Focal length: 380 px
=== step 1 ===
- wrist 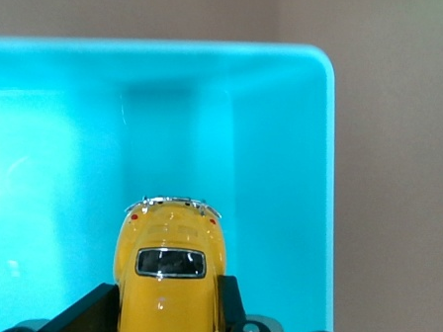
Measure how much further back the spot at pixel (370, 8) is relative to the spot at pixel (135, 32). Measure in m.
0.068

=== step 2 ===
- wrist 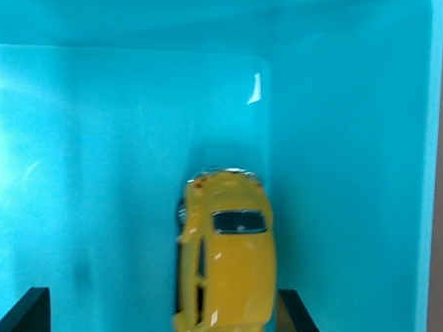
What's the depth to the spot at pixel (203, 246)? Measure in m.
0.182

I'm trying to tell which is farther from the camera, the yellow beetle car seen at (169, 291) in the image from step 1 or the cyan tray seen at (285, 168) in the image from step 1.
cyan tray

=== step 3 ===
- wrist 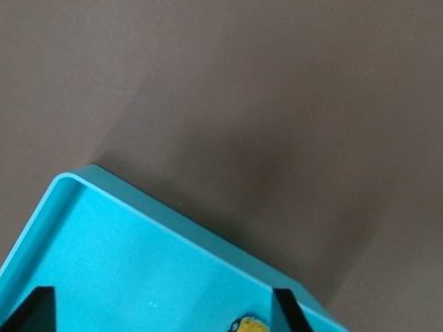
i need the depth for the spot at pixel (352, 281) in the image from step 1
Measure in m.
0.330

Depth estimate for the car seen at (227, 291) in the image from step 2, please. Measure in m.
0.175

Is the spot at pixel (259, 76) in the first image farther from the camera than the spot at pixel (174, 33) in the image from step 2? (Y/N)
Y.

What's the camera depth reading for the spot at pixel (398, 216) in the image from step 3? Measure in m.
0.483

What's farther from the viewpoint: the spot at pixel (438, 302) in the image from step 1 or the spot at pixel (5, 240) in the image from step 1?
spot at pixel (438, 302) in the image from step 1

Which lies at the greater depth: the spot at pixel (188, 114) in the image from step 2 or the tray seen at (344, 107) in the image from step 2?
spot at pixel (188, 114) in the image from step 2

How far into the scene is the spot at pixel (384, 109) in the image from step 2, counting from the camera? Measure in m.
0.133

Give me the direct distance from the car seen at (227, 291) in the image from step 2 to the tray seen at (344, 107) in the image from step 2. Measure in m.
0.094

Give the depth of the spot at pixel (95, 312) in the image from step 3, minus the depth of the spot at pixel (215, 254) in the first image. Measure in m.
0.290

